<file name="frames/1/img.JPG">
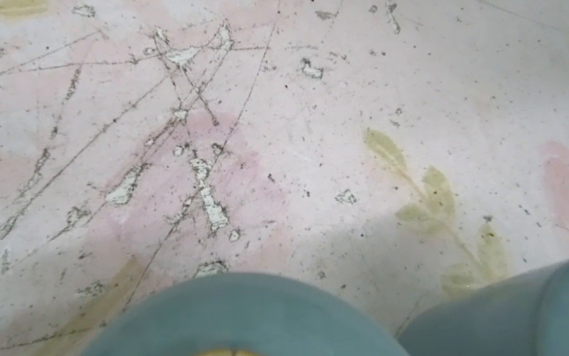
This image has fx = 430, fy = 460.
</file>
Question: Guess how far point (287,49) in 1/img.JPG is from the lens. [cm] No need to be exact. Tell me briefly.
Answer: It's about 22 cm away.

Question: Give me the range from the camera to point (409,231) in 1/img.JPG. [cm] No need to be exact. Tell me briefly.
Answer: 19 cm from the camera.

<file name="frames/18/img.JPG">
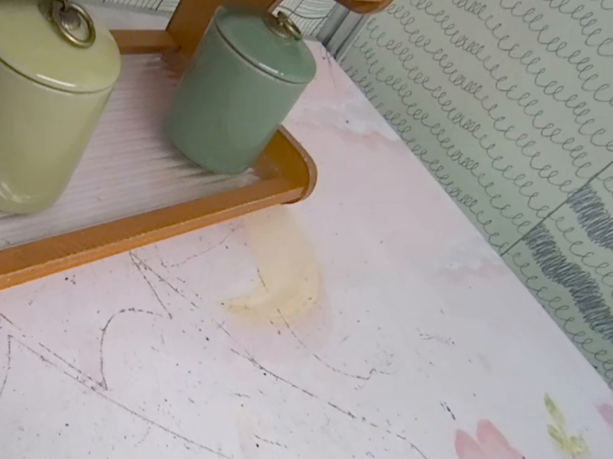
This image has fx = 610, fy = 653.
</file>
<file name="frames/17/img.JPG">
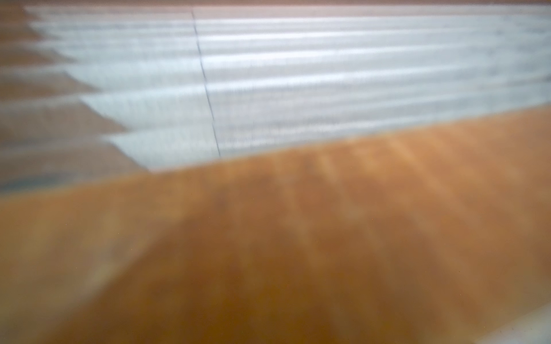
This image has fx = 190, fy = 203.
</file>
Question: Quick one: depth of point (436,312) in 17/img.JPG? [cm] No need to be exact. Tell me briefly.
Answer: Estimated at 6 cm.

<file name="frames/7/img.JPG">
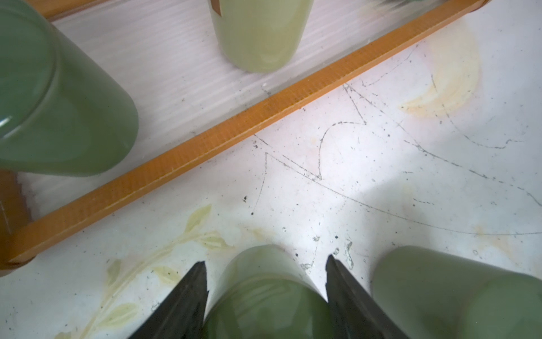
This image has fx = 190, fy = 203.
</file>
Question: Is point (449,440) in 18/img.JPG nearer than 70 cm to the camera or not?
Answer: yes

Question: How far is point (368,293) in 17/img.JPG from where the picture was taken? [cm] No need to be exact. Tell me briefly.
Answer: The depth is 8 cm.

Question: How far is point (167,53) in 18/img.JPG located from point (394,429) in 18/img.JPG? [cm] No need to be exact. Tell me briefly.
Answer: Looks like 34 cm.

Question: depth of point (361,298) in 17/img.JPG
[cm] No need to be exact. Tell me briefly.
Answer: About 8 cm from the camera.

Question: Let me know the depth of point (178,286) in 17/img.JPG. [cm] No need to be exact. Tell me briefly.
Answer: Estimated at 8 cm.

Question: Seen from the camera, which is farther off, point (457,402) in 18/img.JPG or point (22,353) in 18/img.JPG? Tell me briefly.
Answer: Point (457,402) in 18/img.JPG lies farther out.

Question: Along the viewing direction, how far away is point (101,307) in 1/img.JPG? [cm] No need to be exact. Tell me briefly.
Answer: It's 14 cm away.

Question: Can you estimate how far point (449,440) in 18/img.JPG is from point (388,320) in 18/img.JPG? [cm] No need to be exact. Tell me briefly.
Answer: They're about 9 cm apart.

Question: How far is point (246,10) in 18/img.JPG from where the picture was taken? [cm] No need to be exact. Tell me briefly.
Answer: Approximately 44 cm.

